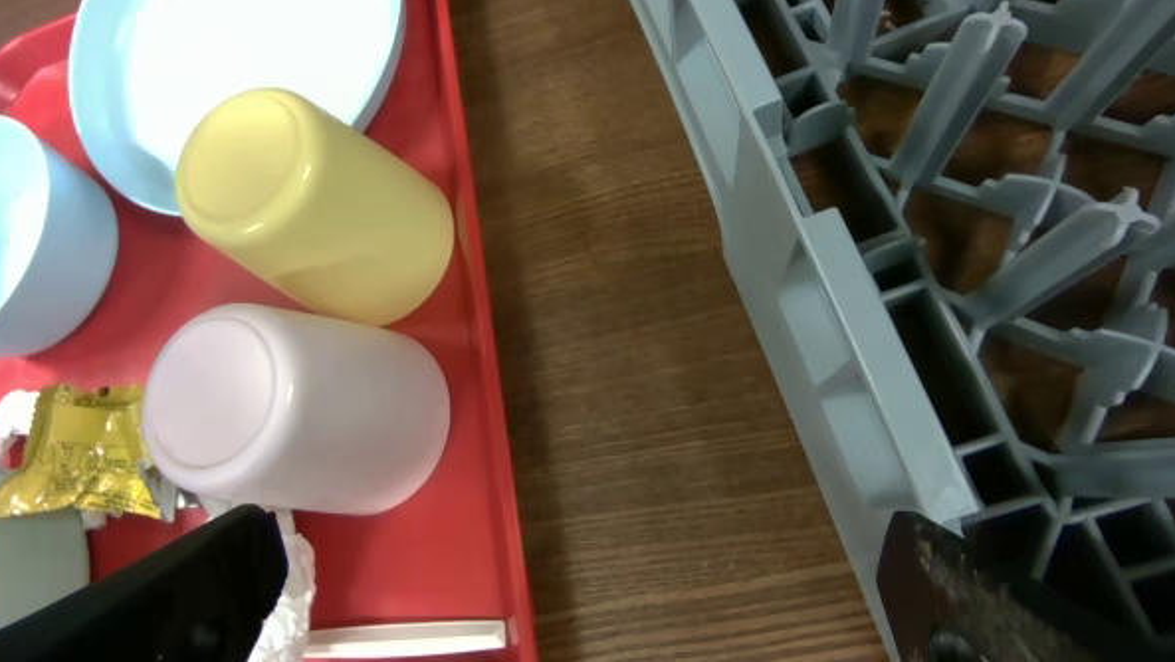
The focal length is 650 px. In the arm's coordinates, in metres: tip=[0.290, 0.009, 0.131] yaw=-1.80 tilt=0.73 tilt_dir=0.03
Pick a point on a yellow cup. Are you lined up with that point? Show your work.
Yellow cup: at (300, 197)
Where the gripper would land if it went straight down: (666, 507)
Gap right in the picture ≈ -0.101 m
Gap up in the picture ≈ 0.093 m
Picture right, in the arm's axes = (cos(yaw), sin(yaw)) = (cos(-1.80), sin(-1.80)) = (-0.227, -0.974)
Picture up, in the arm's axes = (-sin(yaw), cos(yaw)) = (0.974, -0.227)
Move = gap right × picture right + gap up × picture up = -0.101 × (-0.227, -0.974) + 0.093 × (0.974, -0.227) = (0.114, 0.077) m
Goal = tip + move = (0.290, 0.009) + (0.114, 0.077) = (0.404, 0.086) m
Distance to move = √(0.114² + 0.077²) = 0.138 m
Lined up (within 0.02 m)? 0.138 ≥ 0.02, so no
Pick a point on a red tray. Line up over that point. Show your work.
Red tray: at (425, 561)
Where the gripper would land if it went straight down: (666, 507)
Gap right in the picture ≈ -0.091 m
Gap up in the picture ≈ -0.021 m
Picture right, in the arm's axes = (cos(yaw), sin(yaw)) = (cos(-1.80), sin(-1.80)) = (-0.227, -0.974)
Picture up, in the arm's axes = (-sin(yaw), cos(yaw)) = (0.974, -0.227)
Move = gap right × picture right + gap up × picture up = -0.091 × (-0.227, -0.974) + (-0.021) × (0.974, -0.227) = (0.000, 0.093) m
Goal = tip + move = (0.290, 0.009) + (0.000, 0.093) = (0.290, 0.102) m
Distance to move = √(0.000² + 0.093²) = 0.093 m
Lined up before the move (within 0.02 m)? 0.093 ≥ 0.02, so no
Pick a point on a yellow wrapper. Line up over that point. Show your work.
Yellow wrapper: at (86, 462)
Where the gripper would land if it went straight down: (666, 507)
Gap right in the picture ≈ -0.216 m
Gap up in the picture ≈ 0.013 m
Picture right, in the arm's axes = (cos(yaw), sin(yaw)) = (cos(-1.80), sin(-1.80)) = (-0.227, -0.974)
Picture up, in the arm's axes = (-sin(yaw), cos(yaw)) = (0.974, -0.227)
Move = gap right × picture right + gap up × picture up = -0.216 × (-0.227, -0.974) + 0.013 × (0.974, -0.227) = (0.062, 0.207) m
Goal = tip + move = (0.290, 0.009) + (0.062, 0.207) = (0.352, 0.216) m
Distance to move = √(0.062² + 0.207²) = 0.216 m
Lined up before the move (within 0.02 m)? 0.216 ≥ 0.02, so no
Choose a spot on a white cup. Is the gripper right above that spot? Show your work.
White cup: at (296, 397)
Where the gripper would land if it went straight down: (666, 507)
Gap right in the picture ≈ -0.095 m
Gap up in the picture ≈ 0.031 m
Picture right, in the arm's axes = (cos(yaw), sin(yaw)) = (cos(-1.80), sin(-1.80)) = (-0.227, -0.974)
Picture up, in the arm's axes = (-sin(yaw), cos(yaw)) = (0.974, -0.227)
Move = gap right × picture right + gap up × picture up = -0.095 × (-0.227, -0.974) + 0.031 × (0.974, -0.227) = (0.052, 0.085) m
Goal = tip + move = (0.290, 0.009) + (0.052, 0.085) = (0.342, 0.094) m
Distance to move = √(0.052² + 0.085²) = 0.100 m
Lined up (within 0.02 m)? 0.100 ≥ 0.02, so no
